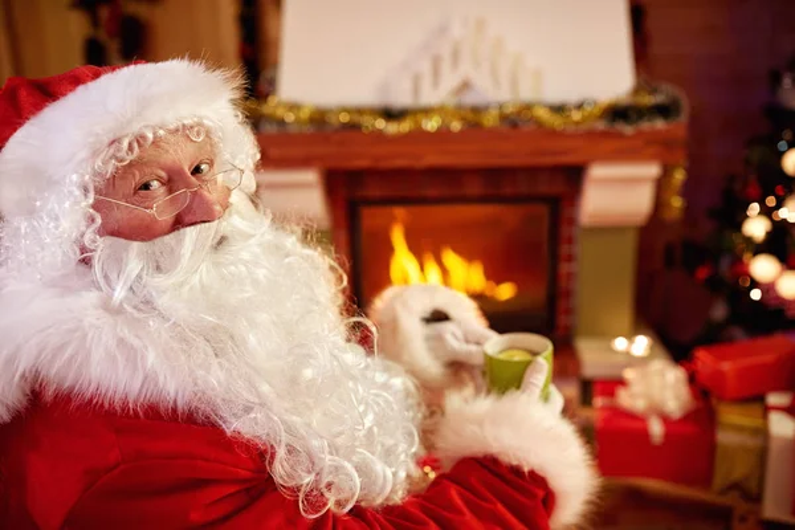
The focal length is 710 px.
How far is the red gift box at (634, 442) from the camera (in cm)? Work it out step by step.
Opposite edges: (594, 436), (715, 436)
Real span ~ 33.0 cm
Apparent span = 715 - 594 = 121 px
Distance from the camera = focal length * real span / apparent span = 710 * 33.0 / 121 = 193.6 cm
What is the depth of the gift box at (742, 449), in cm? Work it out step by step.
Opposite edges: (751, 399), (748, 500)
Real span ~ 26.9 cm
Apparent span = sqrt((751 - 748)**2 + (500 - 399)**2) = 101 px
Distance from the camera = focal length * real span / apparent span = 710 * 26.9 / 101 = 189.1 cm
